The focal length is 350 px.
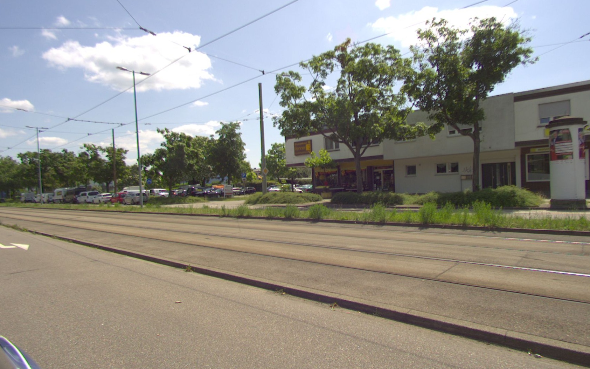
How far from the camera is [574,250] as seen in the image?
6406 mm

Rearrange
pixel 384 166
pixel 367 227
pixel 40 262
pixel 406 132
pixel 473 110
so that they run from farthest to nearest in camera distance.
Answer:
pixel 384 166 > pixel 406 132 > pixel 473 110 > pixel 367 227 > pixel 40 262

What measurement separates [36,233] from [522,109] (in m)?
28.5

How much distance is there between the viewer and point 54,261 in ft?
26.6

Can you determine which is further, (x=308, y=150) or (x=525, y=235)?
(x=308, y=150)

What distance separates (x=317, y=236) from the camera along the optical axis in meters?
9.74

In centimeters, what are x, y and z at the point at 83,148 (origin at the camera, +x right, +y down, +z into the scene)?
(-3422, -566, 5751)

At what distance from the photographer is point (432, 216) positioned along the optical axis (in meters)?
10.7

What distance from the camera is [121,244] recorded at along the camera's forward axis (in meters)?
9.94

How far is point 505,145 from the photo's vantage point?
24.1 metres

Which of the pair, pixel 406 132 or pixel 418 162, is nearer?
pixel 406 132

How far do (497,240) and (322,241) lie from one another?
155 inches

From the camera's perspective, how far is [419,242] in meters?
8.00

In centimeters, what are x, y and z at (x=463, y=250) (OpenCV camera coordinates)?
(337, 127, 687)

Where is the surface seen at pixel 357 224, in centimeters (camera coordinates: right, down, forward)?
(216, 133, 1189)

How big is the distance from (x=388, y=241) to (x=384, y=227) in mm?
2774

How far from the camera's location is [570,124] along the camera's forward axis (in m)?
16.3

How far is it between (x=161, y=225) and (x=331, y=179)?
87.7ft

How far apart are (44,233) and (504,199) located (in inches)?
829

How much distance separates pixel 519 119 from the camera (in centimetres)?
2362

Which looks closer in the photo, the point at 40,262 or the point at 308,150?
the point at 40,262

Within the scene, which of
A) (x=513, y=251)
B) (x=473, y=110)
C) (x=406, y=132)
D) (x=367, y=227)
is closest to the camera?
(x=513, y=251)

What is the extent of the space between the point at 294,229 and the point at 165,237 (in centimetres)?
412
